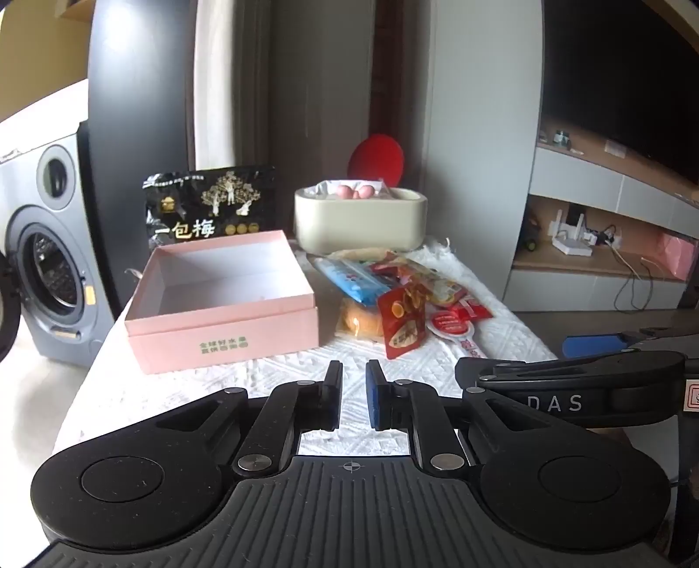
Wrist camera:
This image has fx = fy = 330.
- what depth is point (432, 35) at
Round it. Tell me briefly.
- 85 cm.
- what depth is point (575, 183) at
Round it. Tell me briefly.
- 110 cm.
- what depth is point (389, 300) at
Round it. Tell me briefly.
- 34 cm.
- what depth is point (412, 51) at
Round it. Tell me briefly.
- 101 cm.
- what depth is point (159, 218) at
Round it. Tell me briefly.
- 49 cm.
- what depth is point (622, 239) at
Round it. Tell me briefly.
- 152 cm.
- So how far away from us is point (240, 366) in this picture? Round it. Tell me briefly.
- Its depth is about 32 cm.
